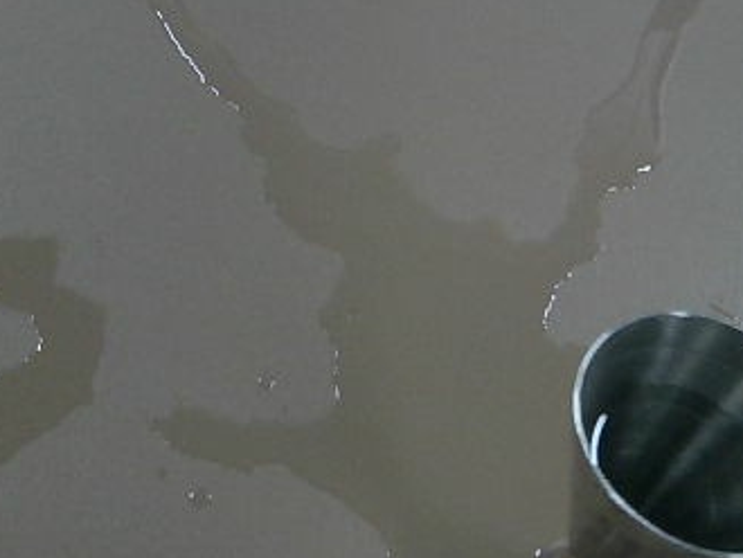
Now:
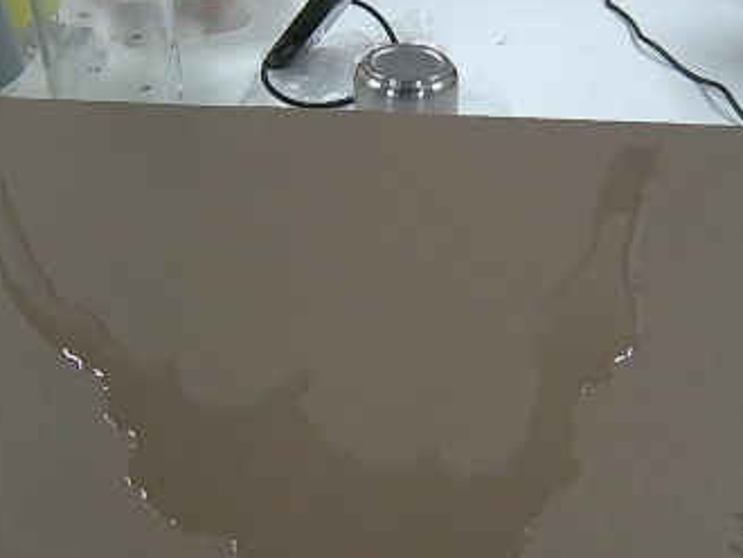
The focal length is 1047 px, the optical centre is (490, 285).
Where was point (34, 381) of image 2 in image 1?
[184, 100]
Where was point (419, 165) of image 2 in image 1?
out of view
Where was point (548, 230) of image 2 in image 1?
[599, 51]
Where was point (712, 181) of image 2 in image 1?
[740, 33]
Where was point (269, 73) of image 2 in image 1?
out of view
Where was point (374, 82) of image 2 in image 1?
out of view
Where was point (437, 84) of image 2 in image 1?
out of view
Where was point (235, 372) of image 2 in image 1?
[342, 123]
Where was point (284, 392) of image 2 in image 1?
[381, 147]
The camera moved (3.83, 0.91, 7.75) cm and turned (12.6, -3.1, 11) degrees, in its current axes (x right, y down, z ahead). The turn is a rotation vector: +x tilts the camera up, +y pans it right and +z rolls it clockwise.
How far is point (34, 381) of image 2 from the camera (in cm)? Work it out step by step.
Match in image 1: (184, 100)
Lens distortion: small
Corrected for the turn = (184, 100) rotated by (-12.6, 3.1, -11) degrees = (240, 387)
Disparity in x = 240 − 34 = 206 px
Pixels from centre = 240 − 490 = -250 px
Depth = (focal length × move right − pixels from centre × move ahead) ÷ disparity = (1047 × 3.83 − (-250) × 7.75) ÷ 206 = (4010.01 − (-1937.5)) ÷ 206 = 5947.51 ÷ 206 = 28.9 cm
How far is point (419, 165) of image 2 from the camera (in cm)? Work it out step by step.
Match in image 1: out of view, so can't triangulate
Estimated depth ≈ 39.0 cm
